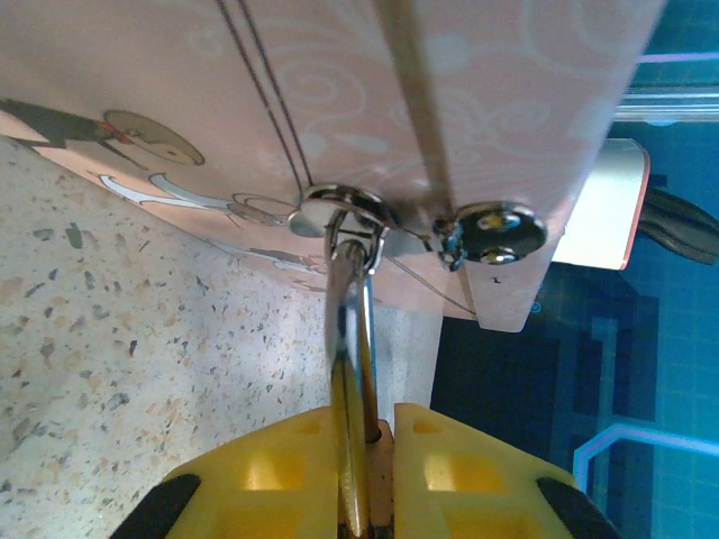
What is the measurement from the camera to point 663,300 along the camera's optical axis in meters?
0.625

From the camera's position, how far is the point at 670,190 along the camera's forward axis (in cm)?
66.1

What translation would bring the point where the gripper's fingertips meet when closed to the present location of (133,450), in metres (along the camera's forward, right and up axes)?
(0.010, -0.055, -0.009)

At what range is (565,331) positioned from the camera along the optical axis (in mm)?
649

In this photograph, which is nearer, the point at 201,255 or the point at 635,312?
the point at 201,255

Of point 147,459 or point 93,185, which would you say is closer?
point 93,185

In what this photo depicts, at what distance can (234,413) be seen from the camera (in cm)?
14.3

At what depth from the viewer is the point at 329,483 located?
0.062 m

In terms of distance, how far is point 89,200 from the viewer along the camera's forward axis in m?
0.085

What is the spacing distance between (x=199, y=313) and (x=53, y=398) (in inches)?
1.67

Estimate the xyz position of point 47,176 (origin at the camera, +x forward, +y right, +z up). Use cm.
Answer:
(7.7, -5.6, 1.6)

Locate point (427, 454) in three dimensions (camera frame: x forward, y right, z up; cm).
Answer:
(6.9, 1.1, -2.9)

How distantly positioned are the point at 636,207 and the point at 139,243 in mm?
478

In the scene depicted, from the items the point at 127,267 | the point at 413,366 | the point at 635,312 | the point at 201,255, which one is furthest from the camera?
the point at 635,312

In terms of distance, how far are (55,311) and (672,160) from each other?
0.821 metres

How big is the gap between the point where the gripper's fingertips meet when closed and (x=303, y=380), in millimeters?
104

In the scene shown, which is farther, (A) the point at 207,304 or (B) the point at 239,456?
(A) the point at 207,304

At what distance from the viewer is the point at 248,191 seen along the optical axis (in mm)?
73

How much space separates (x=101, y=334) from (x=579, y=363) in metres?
0.670

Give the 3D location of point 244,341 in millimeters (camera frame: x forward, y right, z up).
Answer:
(144, -38, -24)

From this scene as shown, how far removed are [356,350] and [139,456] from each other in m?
0.074

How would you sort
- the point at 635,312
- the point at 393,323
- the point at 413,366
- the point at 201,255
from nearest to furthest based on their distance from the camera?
1. the point at 201,255
2. the point at 393,323
3. the point at 413,366
4. the point at 635,312

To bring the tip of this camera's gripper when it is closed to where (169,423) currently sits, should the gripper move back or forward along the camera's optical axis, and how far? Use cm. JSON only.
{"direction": "forward", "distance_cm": 2.1}

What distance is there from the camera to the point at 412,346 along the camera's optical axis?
43.1 centimetres

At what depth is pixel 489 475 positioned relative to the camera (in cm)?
6.9

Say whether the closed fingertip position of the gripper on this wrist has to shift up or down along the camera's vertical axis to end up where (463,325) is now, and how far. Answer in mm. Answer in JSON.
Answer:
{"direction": "down", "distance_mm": 55}
